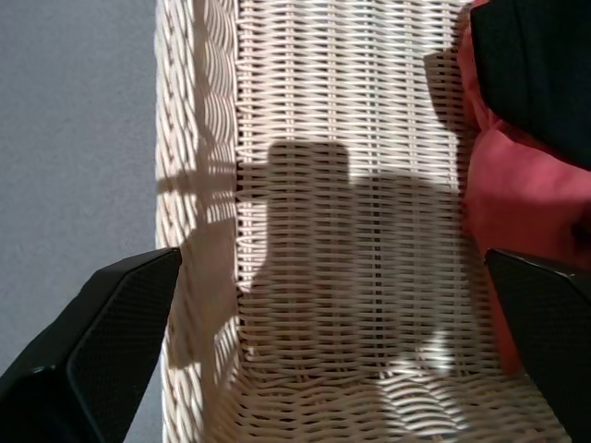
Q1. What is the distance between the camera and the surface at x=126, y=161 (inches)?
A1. Depth: 22.8 in.

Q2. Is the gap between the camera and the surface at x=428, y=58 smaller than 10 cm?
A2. No

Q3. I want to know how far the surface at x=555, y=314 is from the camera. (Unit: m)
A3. The camera is 0.079 m from the surface at x=555, y=314.

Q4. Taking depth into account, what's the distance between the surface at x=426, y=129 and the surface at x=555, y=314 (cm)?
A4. About 16.9 cm, straight-line.

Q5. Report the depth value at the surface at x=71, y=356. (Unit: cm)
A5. 6.2 cm or so.

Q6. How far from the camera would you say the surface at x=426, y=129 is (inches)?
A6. The surface at x=426, y=129 sits about 8.9 in away.

